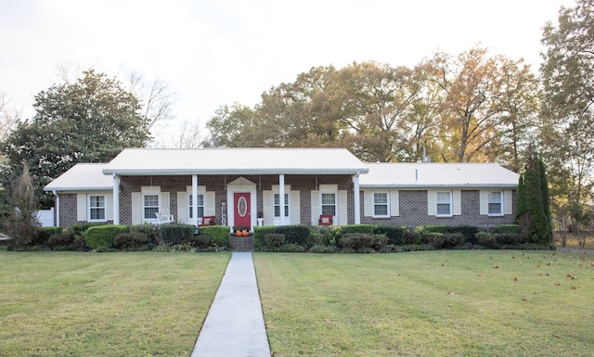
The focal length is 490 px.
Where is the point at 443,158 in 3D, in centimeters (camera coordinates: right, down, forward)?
(1187, -166, 3950)

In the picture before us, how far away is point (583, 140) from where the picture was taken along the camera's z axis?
2300cm

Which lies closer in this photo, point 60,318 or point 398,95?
point 60,318

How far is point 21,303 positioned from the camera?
7746 mm

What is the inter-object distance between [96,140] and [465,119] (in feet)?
83.6

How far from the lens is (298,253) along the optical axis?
1828 centimetres

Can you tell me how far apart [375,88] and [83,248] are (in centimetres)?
2439

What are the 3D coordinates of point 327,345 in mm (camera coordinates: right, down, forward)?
(342, 1893, 5512)

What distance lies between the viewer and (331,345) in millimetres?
5504

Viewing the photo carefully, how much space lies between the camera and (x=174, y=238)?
19.2 meters

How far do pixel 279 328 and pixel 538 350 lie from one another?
3005 millimetres

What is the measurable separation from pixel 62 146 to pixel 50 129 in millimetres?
1239

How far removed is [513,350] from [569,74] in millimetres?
21125

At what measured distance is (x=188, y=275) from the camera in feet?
36.5

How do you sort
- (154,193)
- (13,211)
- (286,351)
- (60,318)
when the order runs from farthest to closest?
(154,193) → (13,211) → (60,318) → (286,351)

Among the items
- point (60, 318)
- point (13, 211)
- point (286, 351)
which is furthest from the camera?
point (13, 211)

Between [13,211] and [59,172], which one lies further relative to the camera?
[59,172]

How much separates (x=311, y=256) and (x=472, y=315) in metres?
10.4

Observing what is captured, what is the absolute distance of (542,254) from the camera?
716 inches

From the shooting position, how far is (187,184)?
23953 mm

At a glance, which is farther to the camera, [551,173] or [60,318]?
[551,173]

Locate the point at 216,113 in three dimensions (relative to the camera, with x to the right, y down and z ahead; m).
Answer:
(-8.96, -7.25, 54.28)

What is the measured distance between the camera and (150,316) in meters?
6.81
